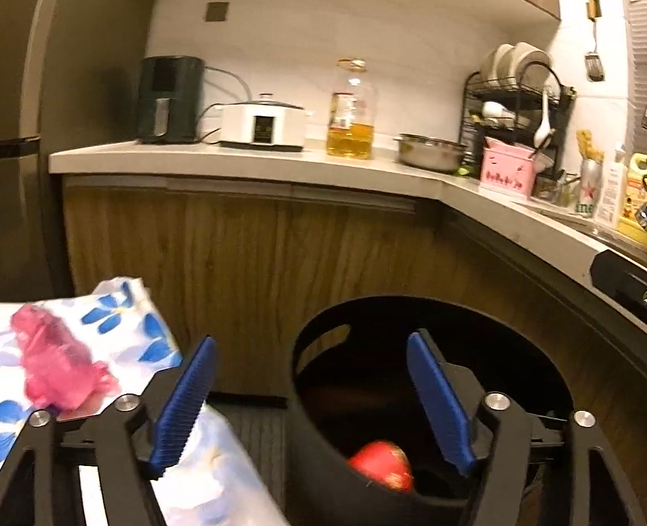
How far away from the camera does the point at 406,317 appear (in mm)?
315

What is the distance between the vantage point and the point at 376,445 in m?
0.335

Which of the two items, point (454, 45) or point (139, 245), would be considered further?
point (454, 45)

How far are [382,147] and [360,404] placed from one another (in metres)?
1.098

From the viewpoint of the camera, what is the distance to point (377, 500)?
4.95 inches

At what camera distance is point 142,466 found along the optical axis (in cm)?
5.5

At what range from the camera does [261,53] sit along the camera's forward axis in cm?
103.7

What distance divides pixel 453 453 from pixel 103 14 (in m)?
1.157

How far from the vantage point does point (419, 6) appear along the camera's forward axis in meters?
1.004

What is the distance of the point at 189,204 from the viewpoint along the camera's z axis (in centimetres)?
69.4

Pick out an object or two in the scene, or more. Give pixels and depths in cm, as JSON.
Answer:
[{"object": "crumpled bag", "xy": [57, 359], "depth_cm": 17.3}, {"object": "cloth-covered table", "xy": [128, 321], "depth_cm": 33.2}]

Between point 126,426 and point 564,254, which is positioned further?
point 564,254

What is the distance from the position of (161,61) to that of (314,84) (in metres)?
0.566

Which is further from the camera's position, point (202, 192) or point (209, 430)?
point (202, 192)

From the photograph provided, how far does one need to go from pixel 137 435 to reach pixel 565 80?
1378 mm

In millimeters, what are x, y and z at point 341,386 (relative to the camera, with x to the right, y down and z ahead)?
(19, 122, 311)

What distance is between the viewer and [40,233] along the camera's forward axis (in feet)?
1.926

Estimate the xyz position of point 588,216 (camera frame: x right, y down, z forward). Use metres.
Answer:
(0.785, -0.130, 0.733)
